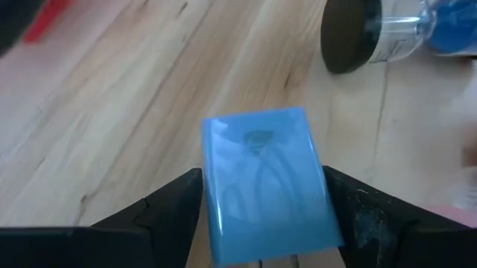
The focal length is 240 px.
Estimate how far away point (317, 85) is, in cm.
14.0
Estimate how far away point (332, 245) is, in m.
0.08
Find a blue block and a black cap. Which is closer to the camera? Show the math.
Blue block: pixel (272, 217), depth ~ 8.3 cm
Black cap: pixel (352, 16), depth ~ 11.4 cm
Comparison: 8.3 < 11.4
Closer to the camera: blue block
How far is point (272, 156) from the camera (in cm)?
9.2
